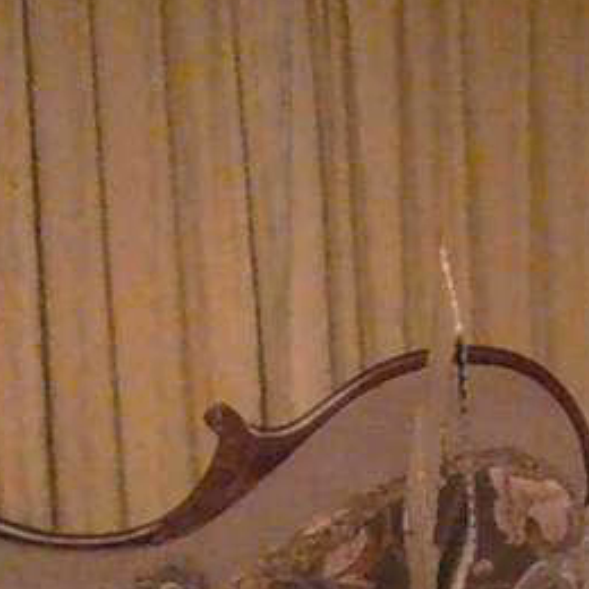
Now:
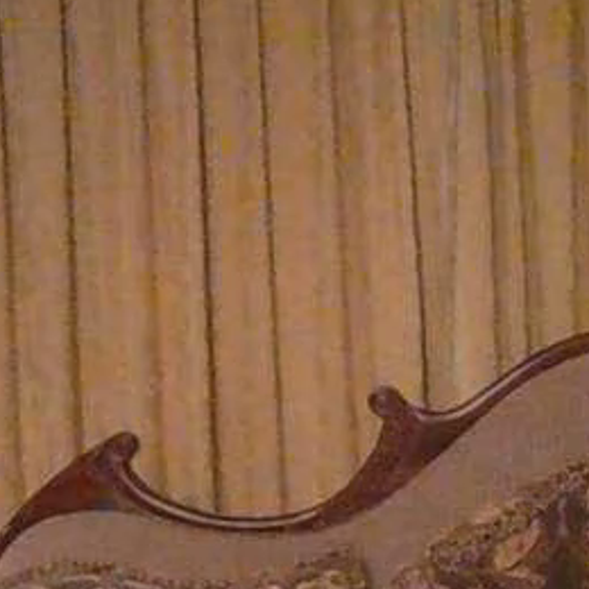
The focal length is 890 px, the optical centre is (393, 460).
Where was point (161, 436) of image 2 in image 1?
out of view
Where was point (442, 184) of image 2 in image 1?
[277, 207]
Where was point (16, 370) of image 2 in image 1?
out of view
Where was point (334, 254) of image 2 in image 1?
[170, 273]
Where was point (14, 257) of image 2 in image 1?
out of view
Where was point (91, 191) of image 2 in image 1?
out of view
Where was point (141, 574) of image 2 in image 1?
out of view
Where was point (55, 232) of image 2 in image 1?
out of view
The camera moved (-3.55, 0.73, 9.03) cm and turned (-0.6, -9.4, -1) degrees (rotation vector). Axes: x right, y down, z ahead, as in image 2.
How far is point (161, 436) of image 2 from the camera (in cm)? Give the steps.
Same point in image 1: out of view, so can't triangulate
Depth ≈ 236.7 cm
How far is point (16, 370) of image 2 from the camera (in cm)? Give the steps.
Same point in image 1: out of view, so can't triangulate
Depth ≈ 236.7 cm
